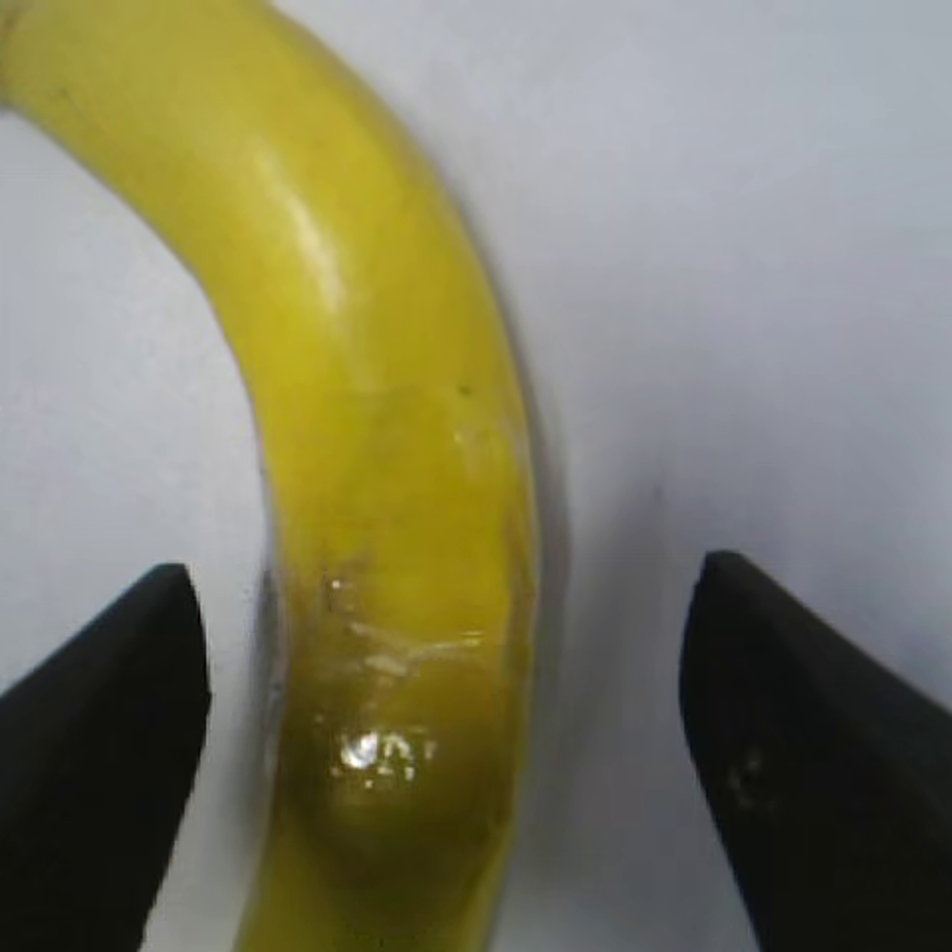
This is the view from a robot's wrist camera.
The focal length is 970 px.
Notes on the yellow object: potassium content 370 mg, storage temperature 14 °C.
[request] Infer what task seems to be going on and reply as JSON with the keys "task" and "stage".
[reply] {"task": "picking up the curved yellow object", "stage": "open gripper positioned around the object"}
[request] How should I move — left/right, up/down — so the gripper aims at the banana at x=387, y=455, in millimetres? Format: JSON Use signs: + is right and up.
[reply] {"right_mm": -7, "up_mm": 26}
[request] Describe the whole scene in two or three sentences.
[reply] A curved yellow object that looks like a banana lies on a plain, pale surface, running from the top left to the bottom of the view. Two dark gripper fingers reach in from the lower left and lower right, one on each side of it. The image is slightly blurry, and bright reflections show on the object's lower part.
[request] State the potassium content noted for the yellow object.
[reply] The yellow object's noted potassium content is 370 mg.
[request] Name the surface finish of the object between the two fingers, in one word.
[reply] Glossy
